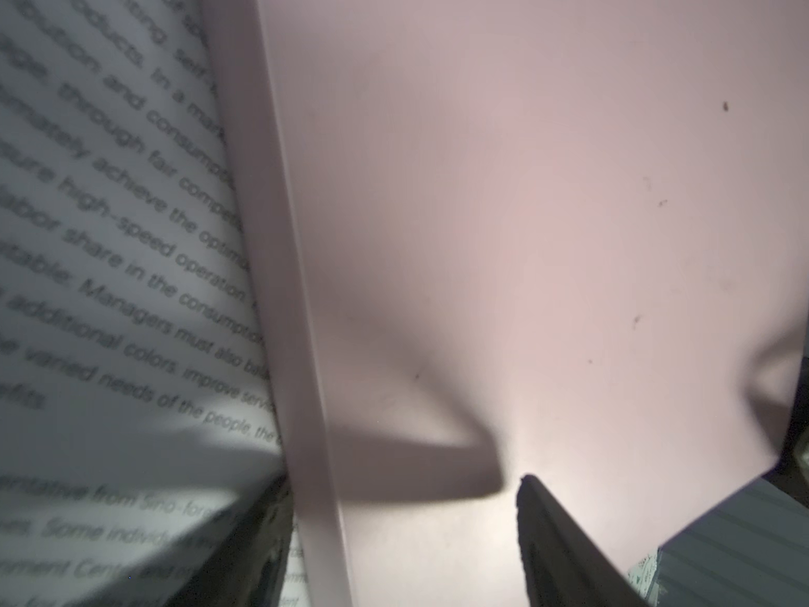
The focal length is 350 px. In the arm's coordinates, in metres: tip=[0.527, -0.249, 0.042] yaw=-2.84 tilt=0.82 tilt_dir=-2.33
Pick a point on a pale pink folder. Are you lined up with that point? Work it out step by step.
Pale pink folder: pixel (525, 166)
Spot straight below the gripper: (400, 498)
Error right in the image ≈ 0.022 m
Error up in the image ≈ 0.081 m
Image right, in the arm's axes = (cos(yaw), sin(yaw)) = (cos(-2.84), sin(-2.84)) = (-0.955, -0.297)
Image up, in the arm's axes = (-sin(yaw), cos(yaw)) = (0.297, -0.955)
Move = error right · image right + error up · image up = 0.022 · (-0.955, -0.297) + 0.081 · (0.297, -0.955) = (0.003, -0.084) m
New position = tip + move = (0.527, -0.249) + (0.003, -0.084) = (0.530, -0.333) m
Length of the move = √(0.003² + (-0.084)²) = 0.084 m
Lined up (within 0.02 m)? 0.084 ≥ 0.02, so no
